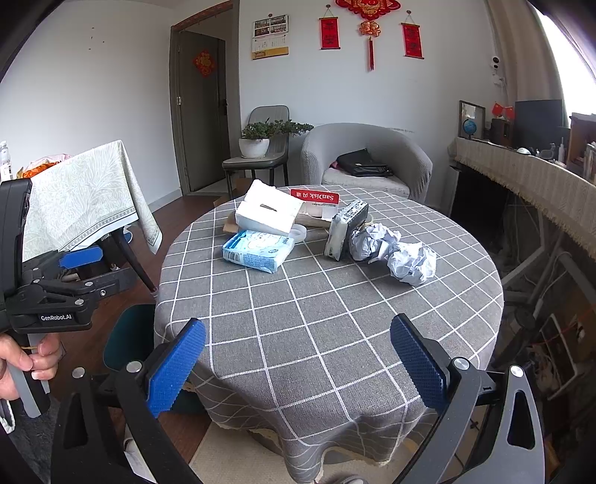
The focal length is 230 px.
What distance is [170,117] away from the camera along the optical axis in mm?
1844

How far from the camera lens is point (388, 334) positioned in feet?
0.56

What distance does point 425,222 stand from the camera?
358mm

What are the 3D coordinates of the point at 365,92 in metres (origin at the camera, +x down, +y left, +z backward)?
(-1.159, -0.505, -1.329)

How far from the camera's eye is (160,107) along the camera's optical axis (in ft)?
5.53

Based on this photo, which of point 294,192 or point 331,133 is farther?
point 331,133

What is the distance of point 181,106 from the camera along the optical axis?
1887 millimetres

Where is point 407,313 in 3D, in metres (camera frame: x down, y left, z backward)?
(0.058, -0.102, -0.189)

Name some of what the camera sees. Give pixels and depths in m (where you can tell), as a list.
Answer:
- red SanDisk package [317,199]: 0.347 m
- dark bin [127,335]: 0.480 m
- grey checked cloth [317,317]: 0.194 m
- dark small carton [345,229]: 0.237 m
- white tissue box [270,212]: 0.295 m
- pale cloth [86,194]

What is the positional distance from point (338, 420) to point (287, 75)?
1.98m

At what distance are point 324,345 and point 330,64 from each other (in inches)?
73.07

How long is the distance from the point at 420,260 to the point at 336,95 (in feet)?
5.53

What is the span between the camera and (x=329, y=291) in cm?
22.1

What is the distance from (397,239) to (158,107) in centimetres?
252.5

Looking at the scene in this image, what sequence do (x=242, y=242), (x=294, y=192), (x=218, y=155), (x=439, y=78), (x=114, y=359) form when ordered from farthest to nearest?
(x=218, y=155) > (x=439, y=78) > (x=114, y=359) > (x=294, y=192) > (x=242, y=242)

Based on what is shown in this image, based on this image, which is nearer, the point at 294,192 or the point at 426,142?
the point at 294,192

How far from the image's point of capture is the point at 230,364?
15.2cm

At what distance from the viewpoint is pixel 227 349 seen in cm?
16.4
